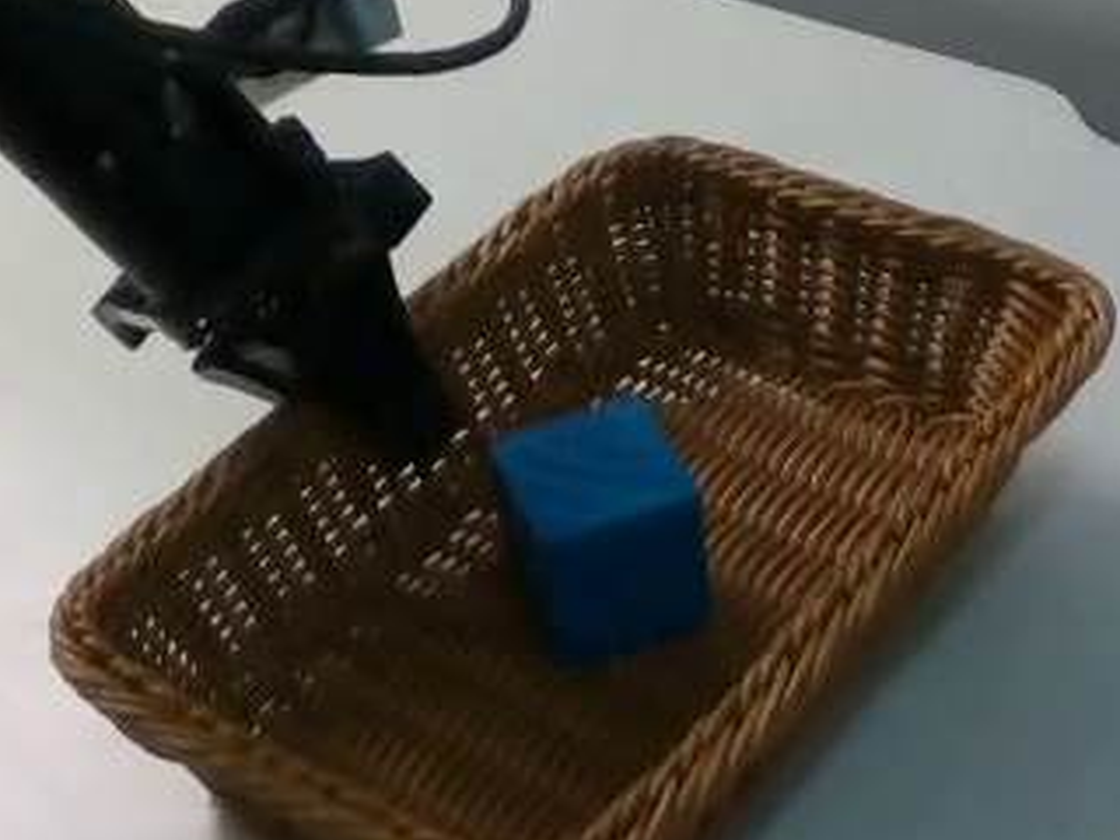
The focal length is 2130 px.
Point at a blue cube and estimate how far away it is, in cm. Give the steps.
Pixel: (600, 498)
Edge pixels: (571, 413), (645, 646)
Span in the image = sqrt((645 - 571)^2 + (646 - 413)^2) = 244 px
Actual span ≈ 7.4 cm
Depth = focal length * actual span / span in the image = 2130 * 7.4 / 244 = 64.6 cm
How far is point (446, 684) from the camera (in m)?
0.64
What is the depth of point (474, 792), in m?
0.60
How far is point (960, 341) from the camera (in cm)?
69.5
